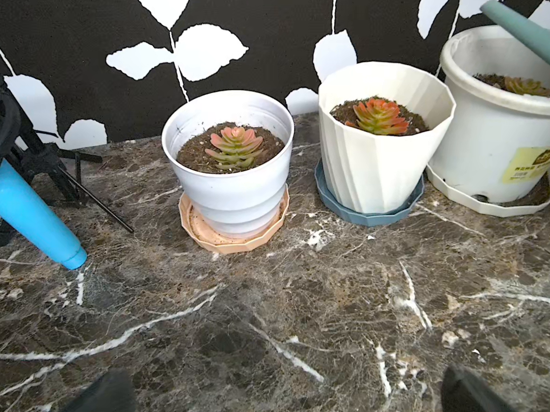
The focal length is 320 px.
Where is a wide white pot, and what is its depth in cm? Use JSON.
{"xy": [512, 133], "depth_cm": 31.3}
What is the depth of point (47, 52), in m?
0.43
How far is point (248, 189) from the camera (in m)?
0.29
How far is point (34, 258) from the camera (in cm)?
37.5
